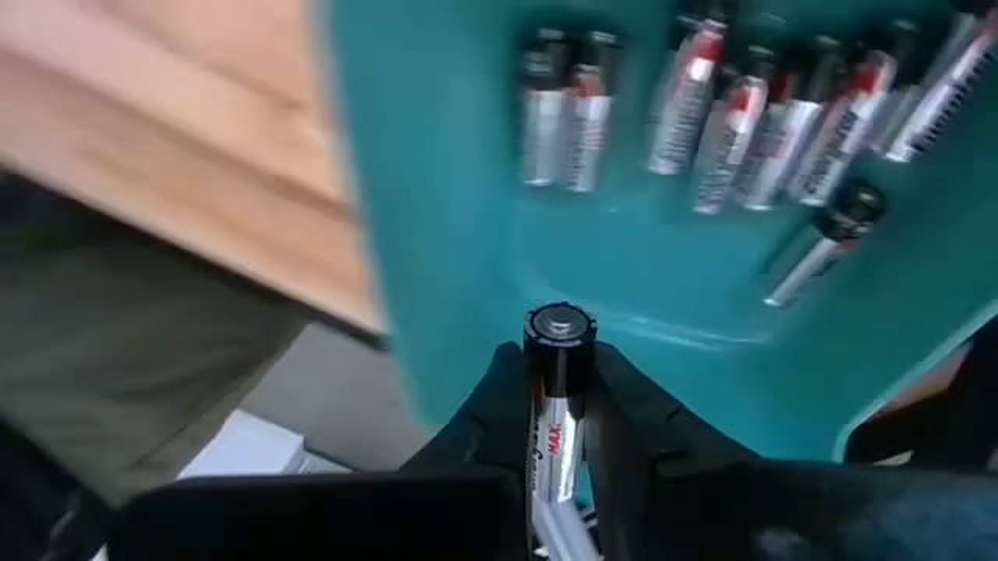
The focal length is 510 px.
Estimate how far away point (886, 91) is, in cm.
12.7
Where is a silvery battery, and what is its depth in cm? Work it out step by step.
Pixel: (683, 98)
Edges: (658, 87), (710, 104)
Span in the image = sqrt((710 - 658)^2 + (104 - 87)^2) = 55 px
Physical span: about 1.6 cm
Depth = focal length * physical span / span in the image = 510 * 1.6 / 55 = 14.8 cm
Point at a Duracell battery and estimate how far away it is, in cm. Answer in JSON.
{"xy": [546, 52], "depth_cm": 14.8}
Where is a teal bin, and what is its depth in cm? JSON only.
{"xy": [493, 246], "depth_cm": 20.0}
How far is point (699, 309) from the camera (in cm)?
20.5
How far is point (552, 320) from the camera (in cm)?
9.6
